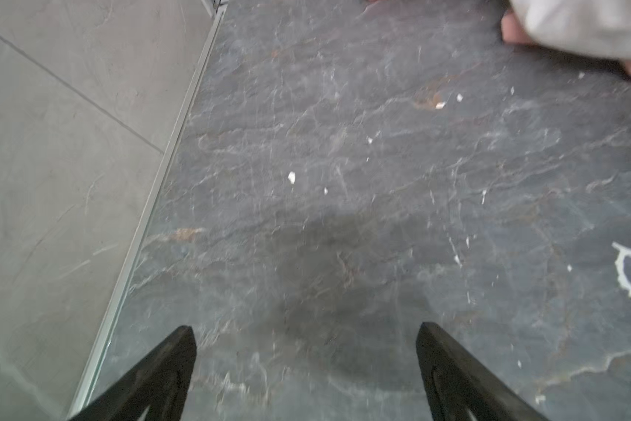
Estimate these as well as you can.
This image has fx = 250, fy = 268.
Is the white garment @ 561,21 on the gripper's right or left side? right
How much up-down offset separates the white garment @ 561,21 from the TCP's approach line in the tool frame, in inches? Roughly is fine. up: 4
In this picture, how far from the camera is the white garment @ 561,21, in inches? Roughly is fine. 6
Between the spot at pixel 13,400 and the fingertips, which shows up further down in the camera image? the spot at pixel 13,400
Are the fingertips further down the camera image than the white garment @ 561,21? yes
